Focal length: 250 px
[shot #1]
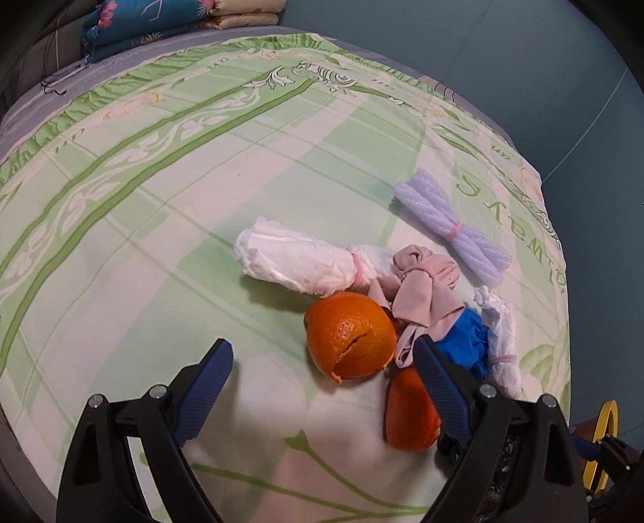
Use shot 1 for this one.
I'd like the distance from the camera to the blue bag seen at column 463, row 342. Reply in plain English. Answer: It's about 5.3 inches away.
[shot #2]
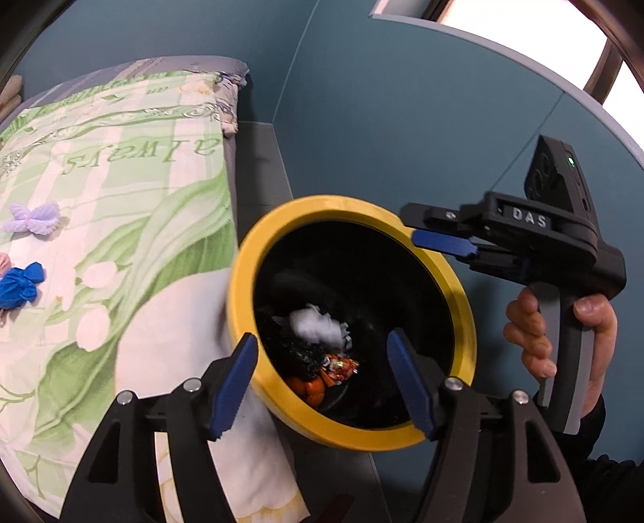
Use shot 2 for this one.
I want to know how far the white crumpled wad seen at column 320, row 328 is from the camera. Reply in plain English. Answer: That's 15.4 inches.
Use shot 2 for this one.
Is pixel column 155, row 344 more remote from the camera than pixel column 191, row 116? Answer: no
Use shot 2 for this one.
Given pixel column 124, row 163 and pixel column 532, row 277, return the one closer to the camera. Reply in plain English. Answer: Closer: pixel column 532, row 277
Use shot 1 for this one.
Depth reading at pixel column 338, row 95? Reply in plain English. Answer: 14.8 inches from the camera.
